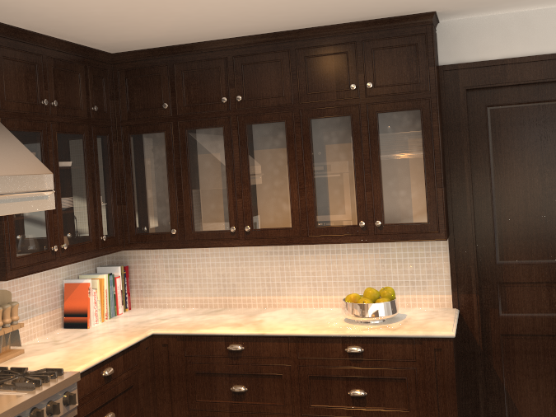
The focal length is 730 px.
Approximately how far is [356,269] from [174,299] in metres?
1.24

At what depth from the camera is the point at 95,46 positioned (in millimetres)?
4238

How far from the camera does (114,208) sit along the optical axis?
4.49 meters

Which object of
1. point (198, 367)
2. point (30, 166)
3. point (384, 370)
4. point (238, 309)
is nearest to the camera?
point (30, 166)

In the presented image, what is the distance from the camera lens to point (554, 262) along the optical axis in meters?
4.29

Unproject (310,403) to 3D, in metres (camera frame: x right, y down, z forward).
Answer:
(0.17, 1.06, 4.02)

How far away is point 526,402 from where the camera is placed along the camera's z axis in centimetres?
440

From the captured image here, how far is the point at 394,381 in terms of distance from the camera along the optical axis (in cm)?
389

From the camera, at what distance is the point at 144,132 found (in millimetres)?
4507

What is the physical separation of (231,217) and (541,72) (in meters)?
1.96

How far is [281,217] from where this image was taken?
431cm

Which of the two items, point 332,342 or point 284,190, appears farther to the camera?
point 284,190

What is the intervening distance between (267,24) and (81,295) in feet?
6.40

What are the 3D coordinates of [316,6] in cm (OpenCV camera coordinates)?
(19, -101, 362)

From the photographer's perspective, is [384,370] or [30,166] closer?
[30,166]

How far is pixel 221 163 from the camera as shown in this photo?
438 cm

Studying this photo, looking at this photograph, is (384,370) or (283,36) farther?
(283,36)

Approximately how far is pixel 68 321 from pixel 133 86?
1503 mm

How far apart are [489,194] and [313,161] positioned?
1057 millimetres

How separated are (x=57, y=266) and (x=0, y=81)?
1.03 m

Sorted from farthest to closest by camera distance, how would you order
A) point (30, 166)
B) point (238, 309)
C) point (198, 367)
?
1. point (238, 309)
2. point (198, 367)
3. point (30, 166)

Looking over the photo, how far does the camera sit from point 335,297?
456 centimetres

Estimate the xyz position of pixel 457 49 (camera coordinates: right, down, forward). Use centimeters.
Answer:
(104, -92, 427)
